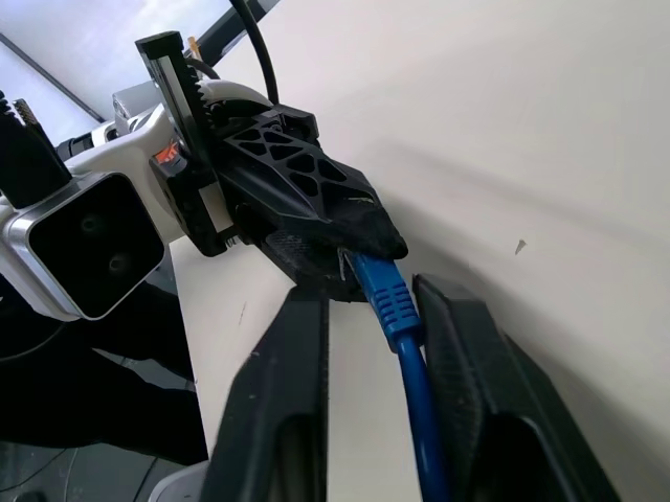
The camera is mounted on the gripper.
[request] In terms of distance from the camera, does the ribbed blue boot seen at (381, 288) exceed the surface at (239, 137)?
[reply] nope
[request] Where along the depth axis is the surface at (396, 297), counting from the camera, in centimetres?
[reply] The depth is 9.4 cm.
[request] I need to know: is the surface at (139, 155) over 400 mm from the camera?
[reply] nope
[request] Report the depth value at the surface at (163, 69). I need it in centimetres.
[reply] Close to 12.3 cm.
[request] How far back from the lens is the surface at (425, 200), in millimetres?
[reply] Depth: 196 mm.
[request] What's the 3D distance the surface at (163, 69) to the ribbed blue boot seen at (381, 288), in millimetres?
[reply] Around 92 mm, point to point.
